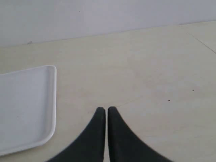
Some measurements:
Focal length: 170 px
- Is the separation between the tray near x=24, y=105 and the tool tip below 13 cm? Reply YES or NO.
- NO.
